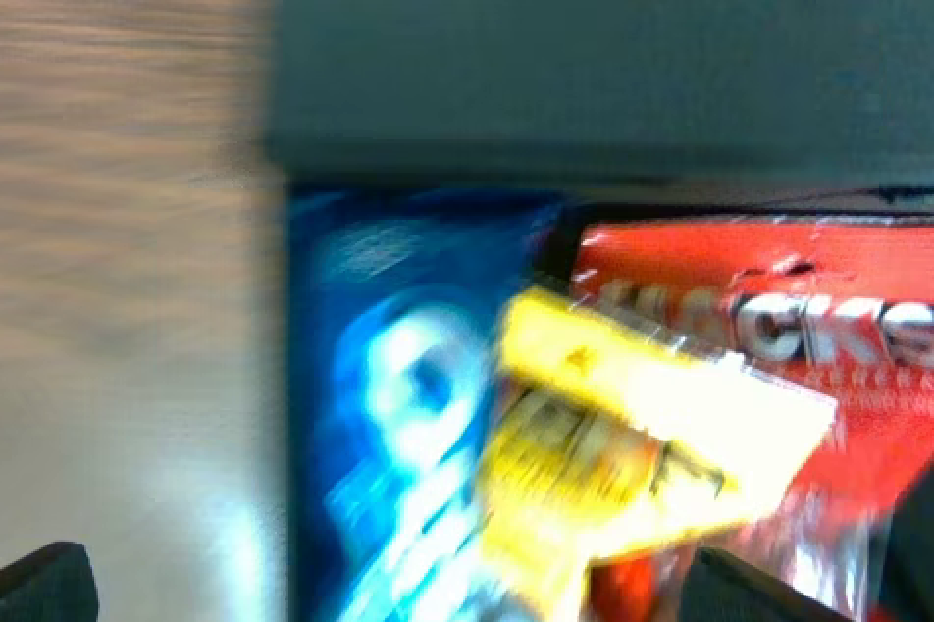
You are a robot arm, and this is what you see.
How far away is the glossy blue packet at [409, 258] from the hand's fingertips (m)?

About 0.072 m

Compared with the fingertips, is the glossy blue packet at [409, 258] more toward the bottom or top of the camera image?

Top

